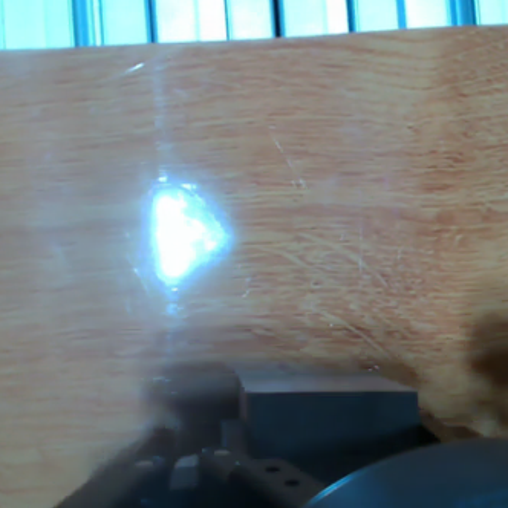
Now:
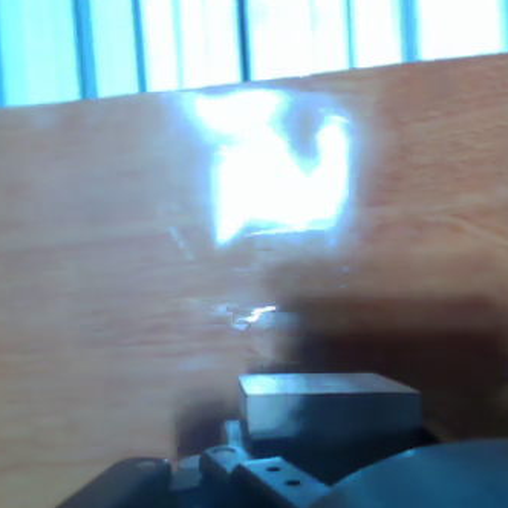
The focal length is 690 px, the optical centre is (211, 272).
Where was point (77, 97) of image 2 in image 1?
[70, 45]
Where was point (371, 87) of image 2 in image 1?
[425, 52]
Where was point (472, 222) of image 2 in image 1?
out of view
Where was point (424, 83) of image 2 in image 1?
[485, 50]
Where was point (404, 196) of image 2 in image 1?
[465, 180]
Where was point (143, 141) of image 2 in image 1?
[151, 102]
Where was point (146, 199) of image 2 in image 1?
[152, 173]
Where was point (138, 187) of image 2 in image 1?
[143, 157]
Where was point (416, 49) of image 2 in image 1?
[477, 13]
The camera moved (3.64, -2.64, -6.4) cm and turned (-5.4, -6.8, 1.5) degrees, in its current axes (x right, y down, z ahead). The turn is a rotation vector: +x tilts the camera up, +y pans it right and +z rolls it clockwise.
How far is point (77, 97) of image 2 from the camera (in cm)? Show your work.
Same point in image 1: (70, 45)
Lens distortion: small
With the camera's turn undone = (70, 45) rotated by (5.4, 6.8, -1.5) degrees = (143, -22)
Shift in y = -22 - 97 = -119 px
Pixels from centre = -22 - 272 = -294 px
Depth = (focal length · move down - pixels from centre · move ahead) / shift = (690 · (-2.64) - (-294) · (-6.4)) / (-119) = (-1821.6 - 1881.6) / (-119) = -3703.2 / (-119) = 31.1 cm
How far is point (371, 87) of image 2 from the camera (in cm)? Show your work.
Same point in image 1: (425, 52)
Lens distortion: small
With the camera's turn undone = (425, 52) rotated by (5.4, 6.8, -1.5) degrees = (521, -42)
Shift in x = 521 - 371 = 150 px
Pixels from centre = 521 - 211 = 310 px
Depth = (focal length · move right - pixels from centre · move ahead) / shift = (690 · 3.64 - 310 · (-6.4)) / 150 = (2511.6 - (-1984)) / 150 = 4495.6 / 150 = 30.0 cm
